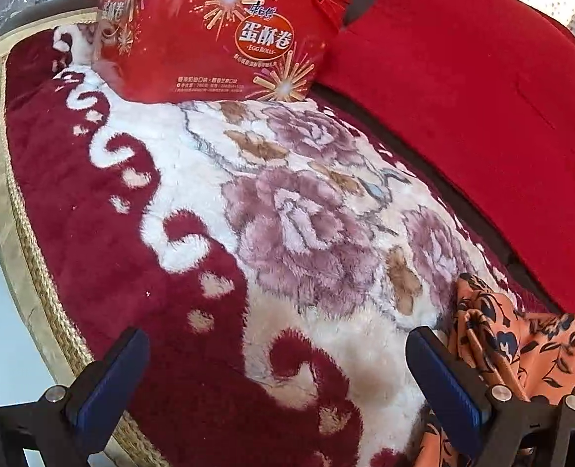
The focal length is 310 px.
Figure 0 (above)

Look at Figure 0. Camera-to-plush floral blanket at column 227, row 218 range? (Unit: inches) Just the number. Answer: 7.9
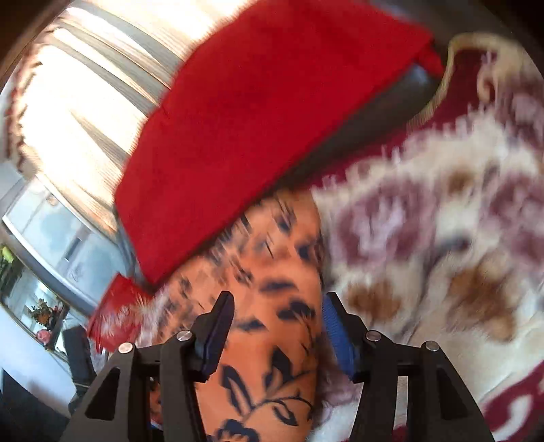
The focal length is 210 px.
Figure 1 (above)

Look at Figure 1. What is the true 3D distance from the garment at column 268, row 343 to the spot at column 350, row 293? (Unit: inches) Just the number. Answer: 3.6
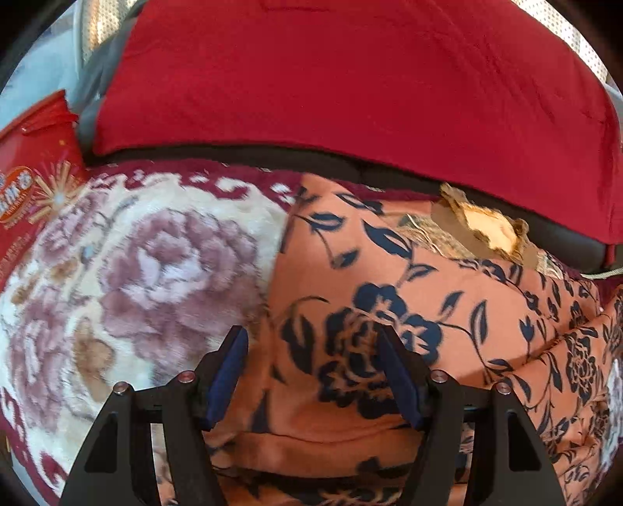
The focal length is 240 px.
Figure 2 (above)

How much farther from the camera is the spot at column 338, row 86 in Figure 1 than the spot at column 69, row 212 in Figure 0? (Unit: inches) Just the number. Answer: 4.9
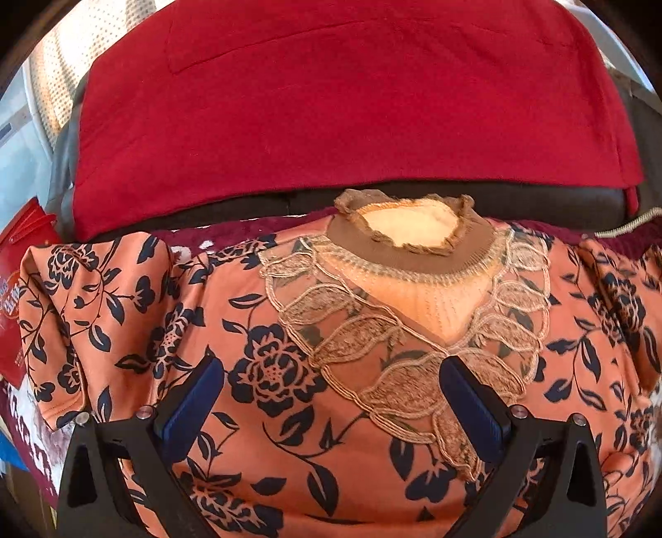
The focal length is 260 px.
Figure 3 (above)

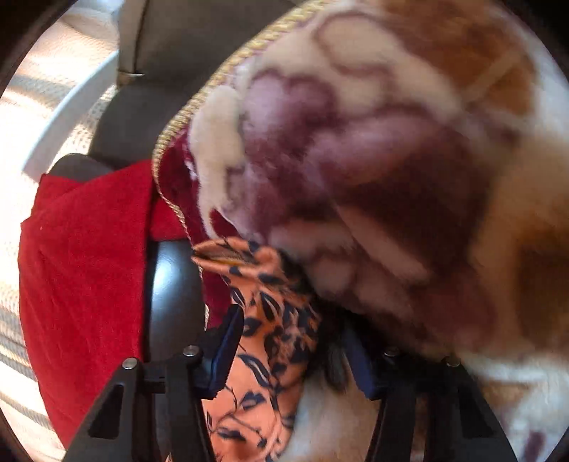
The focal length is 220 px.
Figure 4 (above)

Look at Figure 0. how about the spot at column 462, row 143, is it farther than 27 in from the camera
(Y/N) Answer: N
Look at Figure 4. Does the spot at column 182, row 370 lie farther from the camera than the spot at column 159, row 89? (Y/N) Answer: N
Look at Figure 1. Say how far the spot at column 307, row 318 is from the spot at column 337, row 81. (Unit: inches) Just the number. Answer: 14.9
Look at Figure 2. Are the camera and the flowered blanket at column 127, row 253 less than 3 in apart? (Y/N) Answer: N
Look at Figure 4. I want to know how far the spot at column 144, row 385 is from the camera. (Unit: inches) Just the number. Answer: 2.1
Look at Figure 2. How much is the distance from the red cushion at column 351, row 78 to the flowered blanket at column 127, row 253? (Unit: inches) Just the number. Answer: 11.4
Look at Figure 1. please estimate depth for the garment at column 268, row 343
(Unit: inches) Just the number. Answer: 5.4
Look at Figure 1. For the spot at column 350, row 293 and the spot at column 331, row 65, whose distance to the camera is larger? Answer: spot at column 331, row 65
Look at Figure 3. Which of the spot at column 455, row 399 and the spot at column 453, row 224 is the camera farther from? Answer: spot at column 453, row 224
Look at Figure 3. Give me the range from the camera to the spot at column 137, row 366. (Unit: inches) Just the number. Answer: 5.7
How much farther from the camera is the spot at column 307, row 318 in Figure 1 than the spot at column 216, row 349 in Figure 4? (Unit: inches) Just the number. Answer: 3.1
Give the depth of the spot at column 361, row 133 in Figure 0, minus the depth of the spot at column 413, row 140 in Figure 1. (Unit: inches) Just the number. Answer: 7.5
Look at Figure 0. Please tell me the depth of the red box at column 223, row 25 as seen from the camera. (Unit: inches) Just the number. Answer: 9.8
